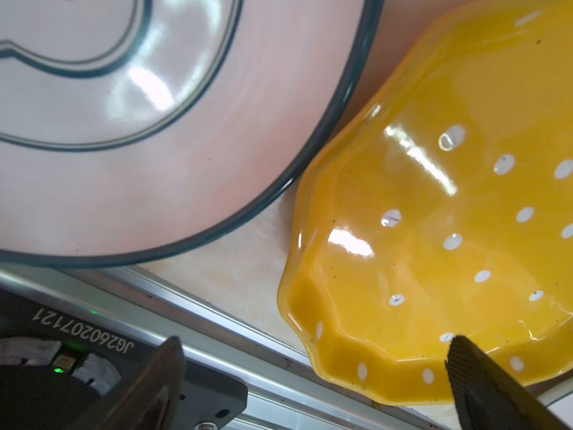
Question: Is the yellow plate seen at (511,209) to the right of the white plate seen at (139,78) or to the left of it, in the image?
Answer: right

Question: To head to the yellow plate seen at (511,209), should the white plate seen at (139,78) move down or up in the image?
Answer: down

